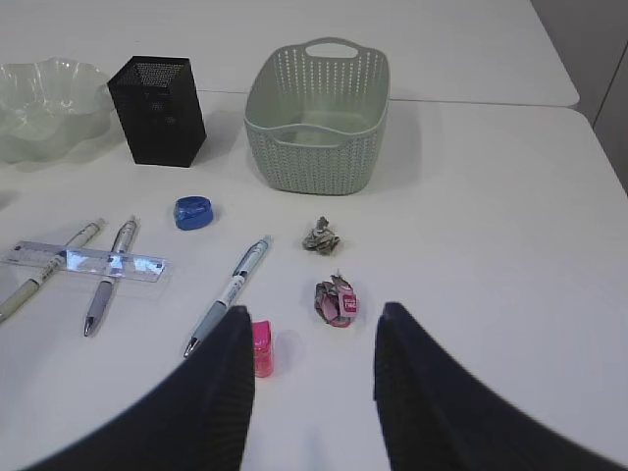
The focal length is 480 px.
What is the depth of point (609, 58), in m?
1.133
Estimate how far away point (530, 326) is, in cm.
41.7
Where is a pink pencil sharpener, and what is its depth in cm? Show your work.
Location: (262, 340)
Edge pixels: (261, 322), (264, 377)
Span in pixels = sqrt((264 - 261)^2 + (377 - 322)^2) = 55 px
Real span ≈ 4.5 cm
Distance from the camera = focal length * real span / span in pixels = 480 * 4.5 / 55 = 39.3 cm
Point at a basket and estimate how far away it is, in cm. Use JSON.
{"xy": [315, 117], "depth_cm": 67.5}
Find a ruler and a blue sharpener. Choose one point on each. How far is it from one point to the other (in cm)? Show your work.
Ruler: at (26, 254), depth ≈ 49.1 cm
Blue sharpener: at (192, 210), depth ≈ 50.7 cm
Gap across the image ≈ 16.8 cm
Depth gap = 50.7 - 49.1 = 1.6 cm
Total distance = sqrt(gap across the image^2 + depth gap^2) = sqrt(16.8^2 + 1.6^2) = 16.9 cm
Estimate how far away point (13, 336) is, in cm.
42.5
